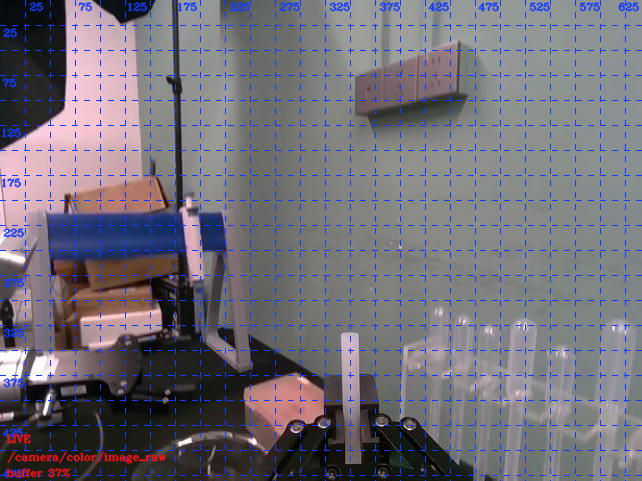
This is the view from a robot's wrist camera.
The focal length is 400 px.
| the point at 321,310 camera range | 109.6 centimeters |
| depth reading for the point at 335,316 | 104.9 centimeters |
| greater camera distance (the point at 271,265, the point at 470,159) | the point at 271,265 |
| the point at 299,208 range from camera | 114.2 centimeters |
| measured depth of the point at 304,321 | 116.9 centimeters |
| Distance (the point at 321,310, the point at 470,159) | 57.9 centimeters |
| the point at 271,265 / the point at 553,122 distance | 90.7 centimeters |
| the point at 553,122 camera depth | 59.6 centimeters |
